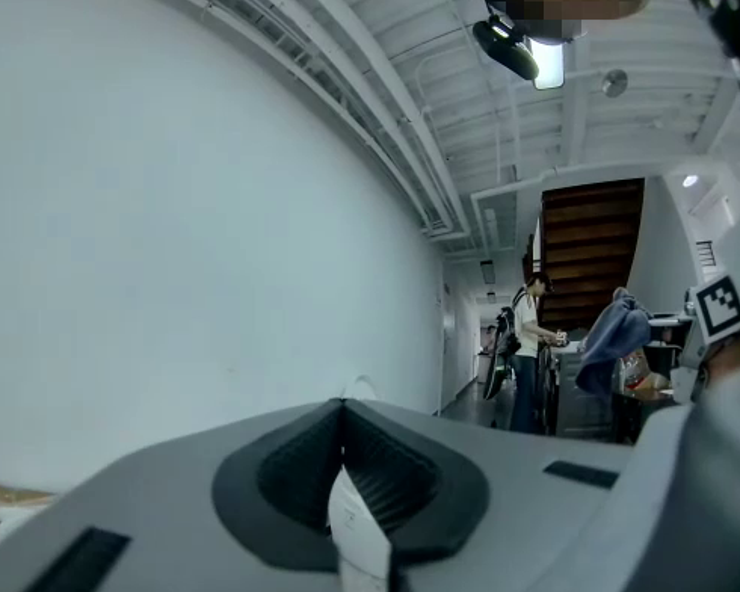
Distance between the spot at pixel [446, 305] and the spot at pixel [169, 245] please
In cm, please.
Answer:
Approx. 321.9 centimetres
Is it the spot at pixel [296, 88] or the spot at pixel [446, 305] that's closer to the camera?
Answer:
The spot at pixel [296, 88]
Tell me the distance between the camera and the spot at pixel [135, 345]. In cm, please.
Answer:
Approx. 41.5 centimetres
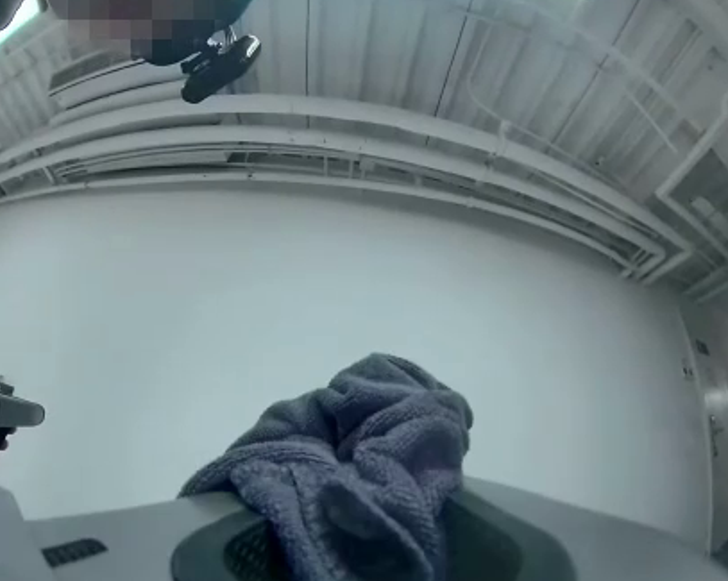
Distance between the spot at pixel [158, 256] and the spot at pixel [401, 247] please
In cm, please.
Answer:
Approx. 124.7 centimetres
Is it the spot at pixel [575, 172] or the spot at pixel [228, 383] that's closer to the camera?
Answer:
The spot at pixel [228, 383]
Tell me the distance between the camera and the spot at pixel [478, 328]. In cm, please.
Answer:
Approx. 114.5 centimetres
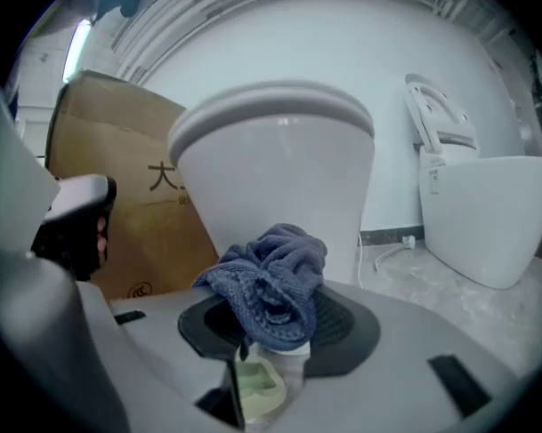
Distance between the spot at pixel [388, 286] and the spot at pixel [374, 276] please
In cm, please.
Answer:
Approx. 7.4 centimetres
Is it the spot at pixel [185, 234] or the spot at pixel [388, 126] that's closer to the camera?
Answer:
The spot at pixel [185, 234]
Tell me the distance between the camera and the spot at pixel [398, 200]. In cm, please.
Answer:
Approx. 54.3 centimetres
